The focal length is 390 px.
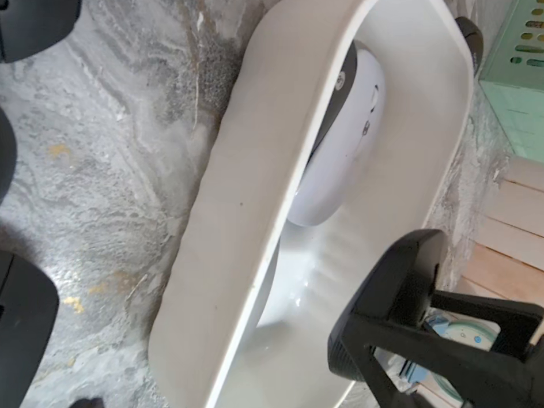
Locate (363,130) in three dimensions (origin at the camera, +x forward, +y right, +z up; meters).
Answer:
(0.245, 0.057, 0.043)

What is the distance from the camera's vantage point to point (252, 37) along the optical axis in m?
0.184

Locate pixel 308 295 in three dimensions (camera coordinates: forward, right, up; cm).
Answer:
(30.7, 2.7, -6.7)

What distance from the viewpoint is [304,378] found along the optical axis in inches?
11.40

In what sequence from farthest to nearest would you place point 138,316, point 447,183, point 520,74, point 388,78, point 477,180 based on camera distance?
point 477,180 > point 447,183 > point 520,74 > point 388,78 > point 138,316

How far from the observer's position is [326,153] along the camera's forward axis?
0.227 meters

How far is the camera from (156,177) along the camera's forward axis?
7.16 inches

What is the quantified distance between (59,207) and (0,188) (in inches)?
1.44

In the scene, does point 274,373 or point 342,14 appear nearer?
point 342,14

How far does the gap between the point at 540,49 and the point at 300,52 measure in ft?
1.202

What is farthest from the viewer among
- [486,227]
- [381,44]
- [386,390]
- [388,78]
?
[486,227]

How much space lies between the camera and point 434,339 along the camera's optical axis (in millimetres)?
175

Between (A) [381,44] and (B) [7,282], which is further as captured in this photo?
(A) [381,44]

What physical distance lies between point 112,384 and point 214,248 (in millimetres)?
100

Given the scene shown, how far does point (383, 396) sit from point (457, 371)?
3.7 cm

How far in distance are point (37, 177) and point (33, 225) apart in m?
0.019

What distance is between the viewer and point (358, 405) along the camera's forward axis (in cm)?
53.9

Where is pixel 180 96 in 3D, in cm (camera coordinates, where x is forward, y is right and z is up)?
(17.6, -4.3, 4.7)

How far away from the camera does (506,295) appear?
72.1 cm

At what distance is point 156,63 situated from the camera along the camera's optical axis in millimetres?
161

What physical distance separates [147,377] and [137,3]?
18.8cm

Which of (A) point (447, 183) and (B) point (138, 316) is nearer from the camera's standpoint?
(B) point (138, 316)

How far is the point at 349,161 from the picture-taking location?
248 millimetres
